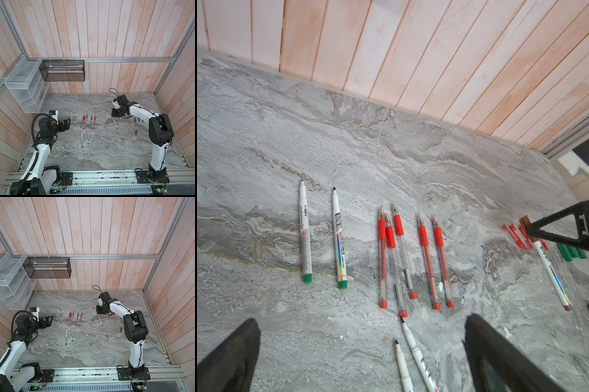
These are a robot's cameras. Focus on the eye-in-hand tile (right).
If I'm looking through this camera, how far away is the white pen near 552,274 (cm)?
46.5cm, roughly.
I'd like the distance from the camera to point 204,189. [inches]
Maybe 9.0in.
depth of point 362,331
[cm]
It's about 24.1cm away.
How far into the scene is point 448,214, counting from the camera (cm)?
I'd say 41.8cm.
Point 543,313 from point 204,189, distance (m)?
Around 0.539m.
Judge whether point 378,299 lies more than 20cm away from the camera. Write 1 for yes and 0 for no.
1
